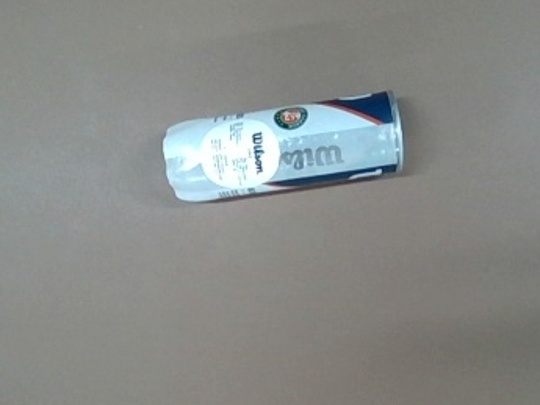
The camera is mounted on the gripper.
Q: Find the distance between the spot at pixel column 129, row 182 and the camera.
A: 24 inches
Q: What's the range from the camera to the can near column 282, row 147?
A: 21 inches
Q: What distance separates the spot at pixel column 529, row 277 from the camera?
A: 23 inches
